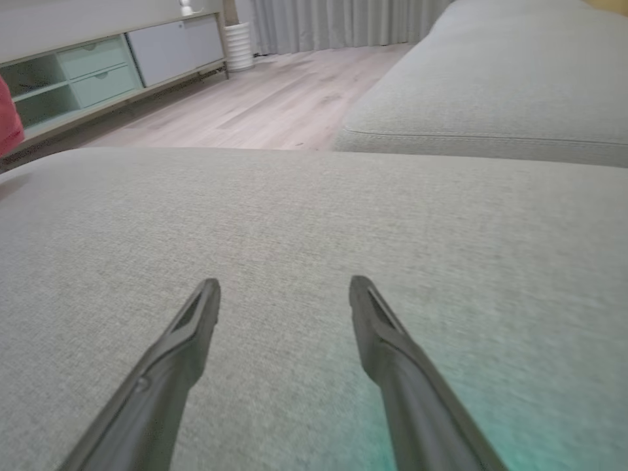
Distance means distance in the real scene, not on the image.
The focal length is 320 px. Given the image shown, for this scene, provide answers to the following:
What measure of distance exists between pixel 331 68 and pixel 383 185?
8.934 feet

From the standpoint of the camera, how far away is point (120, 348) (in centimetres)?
12.5

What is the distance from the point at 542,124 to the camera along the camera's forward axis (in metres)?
0.390

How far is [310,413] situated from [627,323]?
0.377ft

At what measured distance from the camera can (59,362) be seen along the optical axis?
0.123 m

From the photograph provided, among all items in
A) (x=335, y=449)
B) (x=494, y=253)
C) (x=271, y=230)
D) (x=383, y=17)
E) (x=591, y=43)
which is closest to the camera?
(x=335, y=449)

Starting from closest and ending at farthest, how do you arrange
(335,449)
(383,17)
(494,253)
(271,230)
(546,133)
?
(335,449), (494,253), (271,230), (546,133), (383,17)

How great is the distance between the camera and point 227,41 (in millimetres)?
2877

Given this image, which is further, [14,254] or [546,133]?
[546,133]

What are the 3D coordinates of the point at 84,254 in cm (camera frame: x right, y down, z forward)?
(-14.3, 1.1, 18.7)

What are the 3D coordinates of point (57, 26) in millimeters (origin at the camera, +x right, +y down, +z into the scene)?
(-1558, -1283, 1851)

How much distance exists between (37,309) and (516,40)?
2.685ft

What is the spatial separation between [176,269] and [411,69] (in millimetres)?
603

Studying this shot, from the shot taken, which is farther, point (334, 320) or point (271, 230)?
point (271, 230)

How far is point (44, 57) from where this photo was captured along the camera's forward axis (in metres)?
1.572

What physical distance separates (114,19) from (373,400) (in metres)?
2.953

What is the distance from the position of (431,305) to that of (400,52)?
10.422 ft

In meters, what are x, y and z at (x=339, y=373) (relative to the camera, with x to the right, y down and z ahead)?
(0.009, 0.048, 0.109)

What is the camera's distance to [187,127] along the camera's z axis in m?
1.811

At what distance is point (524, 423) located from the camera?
93 mm

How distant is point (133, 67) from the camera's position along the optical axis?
2.006 meters

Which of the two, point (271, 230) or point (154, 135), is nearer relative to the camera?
point (271, 230)

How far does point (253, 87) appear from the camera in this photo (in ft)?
7.951
